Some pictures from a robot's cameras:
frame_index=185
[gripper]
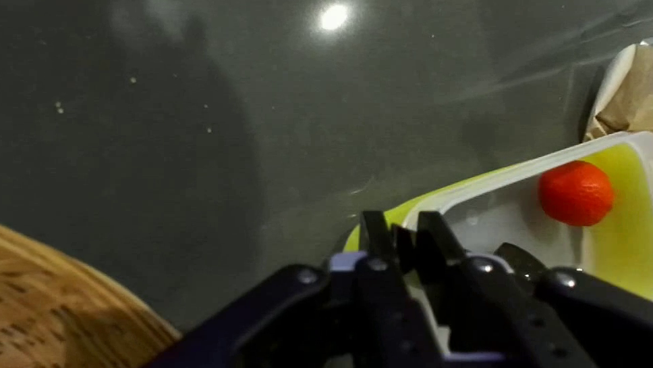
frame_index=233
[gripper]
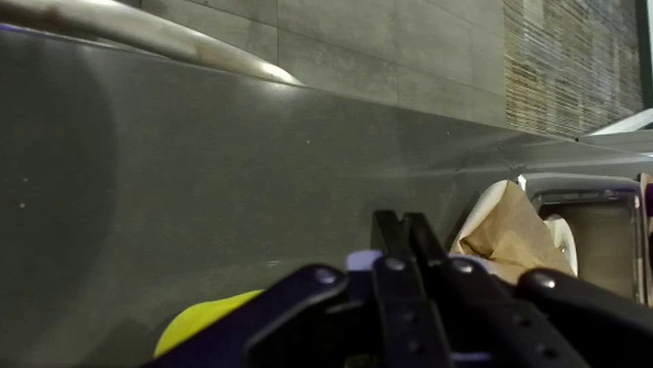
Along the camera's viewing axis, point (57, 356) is 210 millimetres out.
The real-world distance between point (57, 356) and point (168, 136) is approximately 112 millimetres.
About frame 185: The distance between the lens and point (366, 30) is 281 millimetres.
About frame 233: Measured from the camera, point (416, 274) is 116 millimetres away.
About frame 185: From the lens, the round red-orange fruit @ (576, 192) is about 323 millimetres away.
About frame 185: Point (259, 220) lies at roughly 230 millimetres from the camera.
